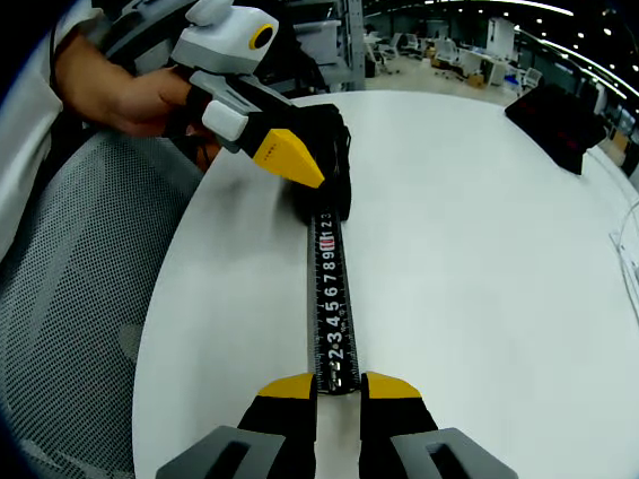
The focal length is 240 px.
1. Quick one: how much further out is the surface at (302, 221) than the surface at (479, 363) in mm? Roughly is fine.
95
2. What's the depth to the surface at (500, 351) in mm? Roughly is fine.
112
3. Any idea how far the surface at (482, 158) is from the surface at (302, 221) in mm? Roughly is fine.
238
